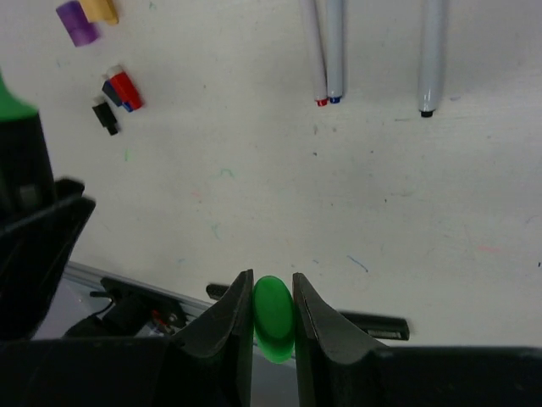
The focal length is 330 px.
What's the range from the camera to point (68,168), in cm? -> Approx. 46.6 cm.
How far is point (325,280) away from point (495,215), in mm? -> Approx. 172 mm.
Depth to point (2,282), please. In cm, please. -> Approx. 16.2 cm.
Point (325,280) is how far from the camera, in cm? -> Approx. 34.8 cm.
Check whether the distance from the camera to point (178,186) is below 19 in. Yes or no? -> Yes.
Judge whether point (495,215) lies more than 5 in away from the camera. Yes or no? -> Yes.
